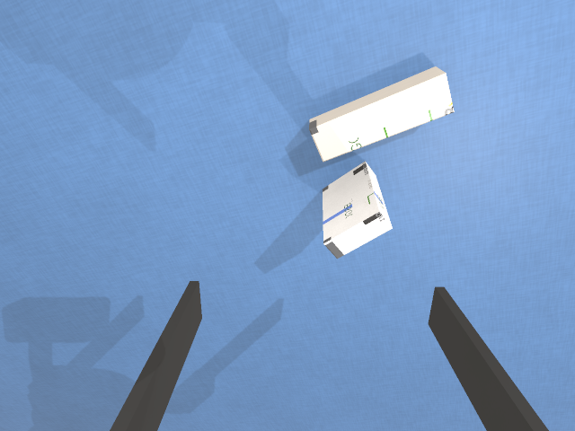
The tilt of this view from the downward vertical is 33°.
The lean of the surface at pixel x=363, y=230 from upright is 89°.
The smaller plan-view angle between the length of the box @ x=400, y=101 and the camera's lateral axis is 24°.
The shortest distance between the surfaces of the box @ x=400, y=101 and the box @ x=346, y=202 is 1.7 cm.
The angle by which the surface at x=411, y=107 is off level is 0°.
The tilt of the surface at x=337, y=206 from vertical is 0°.
